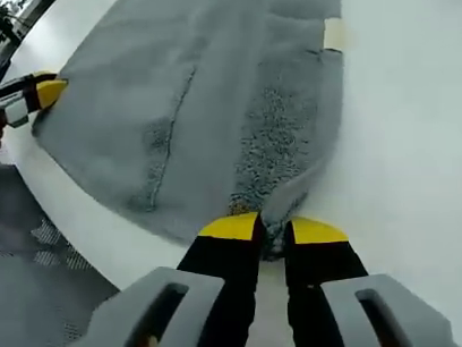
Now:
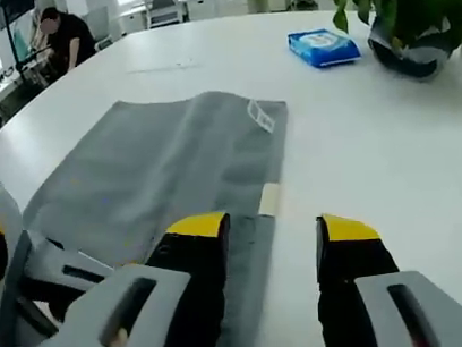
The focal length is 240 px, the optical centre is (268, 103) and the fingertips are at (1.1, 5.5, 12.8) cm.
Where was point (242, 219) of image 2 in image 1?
[304, 54]
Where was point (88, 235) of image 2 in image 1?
[113, 100]
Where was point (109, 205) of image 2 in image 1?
[141, 57]
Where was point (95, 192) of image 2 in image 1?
[125, 50]
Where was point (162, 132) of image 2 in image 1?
out of view
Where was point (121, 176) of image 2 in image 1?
[157, 25]
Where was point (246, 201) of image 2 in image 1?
[305, 35]
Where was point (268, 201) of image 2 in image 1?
[333, 36]
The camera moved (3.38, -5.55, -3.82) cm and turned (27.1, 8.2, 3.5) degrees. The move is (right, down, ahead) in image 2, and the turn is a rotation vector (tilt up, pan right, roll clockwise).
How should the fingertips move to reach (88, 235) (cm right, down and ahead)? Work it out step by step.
Same point in image 1: (113, 100)
Lens distortion: too large to triangulate
Depth by eye ~ 17.7 cm
Right of the camera ~ -19.6 cm
Down from the camera ~ 14.3 cm
From the fingertips = (right, down, depth) - fingertips = (-19.6, 14.3, 17.7) - (1.1, 5.5, 12.8) = (-20.7, 8.8, 4.9) cm
Is that point where the fingertips would close? no
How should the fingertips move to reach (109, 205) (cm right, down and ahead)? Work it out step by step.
Same point in image 1: (141, 57)
Lens distortion: too large to triangulate
Depth by eye ~ 21.0 cm
Right of the camera ~ -18.0 cm
Down from the camera ~ 11.5 cm
From the fingertips = (right, down, depth) - fingertips = (-18.0, 11.5, 21.0) - (1.1, 5.5, 12.8) = (-19.1, 6.0, 8.2) cm
Is that point where the fingertips would close? no
